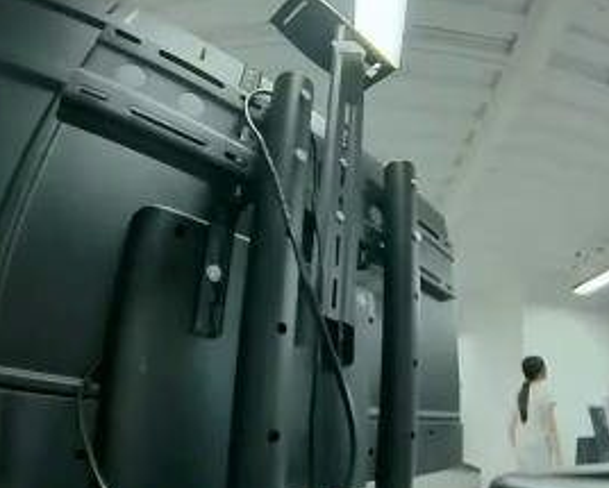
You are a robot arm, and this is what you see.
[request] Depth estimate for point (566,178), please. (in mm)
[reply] 2246 mm or so.
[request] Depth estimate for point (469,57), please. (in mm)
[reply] I'd say 1664 mm.
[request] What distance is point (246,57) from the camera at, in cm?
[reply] Estimated at 183.7 cm.
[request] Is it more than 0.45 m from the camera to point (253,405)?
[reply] nope
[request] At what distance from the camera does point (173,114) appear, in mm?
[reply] It's roughly 337 mm from the lens.
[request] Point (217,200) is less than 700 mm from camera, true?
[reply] yep
